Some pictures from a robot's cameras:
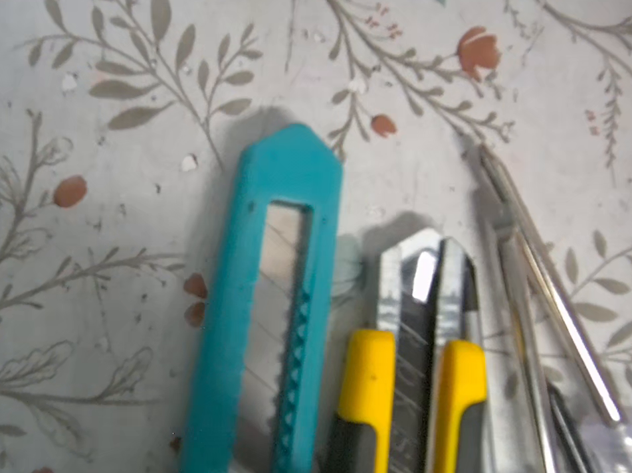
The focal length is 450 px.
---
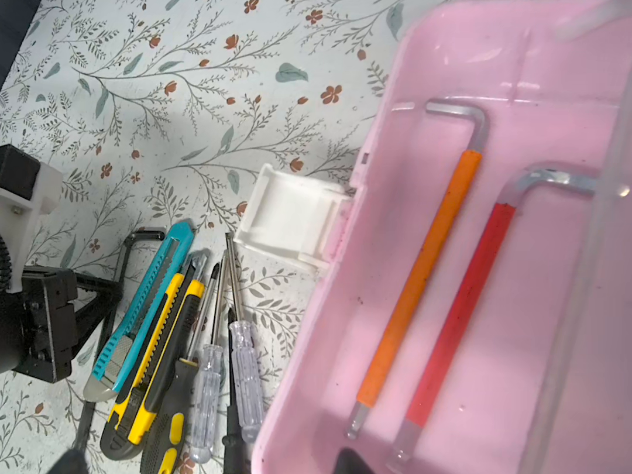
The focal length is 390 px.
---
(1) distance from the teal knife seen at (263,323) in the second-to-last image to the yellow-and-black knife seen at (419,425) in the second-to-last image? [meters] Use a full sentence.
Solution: In the real scene, the teal knife seen at (263,323) in the second-to-last image and the yellow-and-black knife seen at (419,425) in the second-to-last image are separated by 0.042 m, point to point.
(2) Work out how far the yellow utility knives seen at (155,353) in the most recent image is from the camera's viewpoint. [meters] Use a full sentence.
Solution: The photo places the yellow utility knives seen at (155,353) in the most recent image at a depth of 0.287 m.
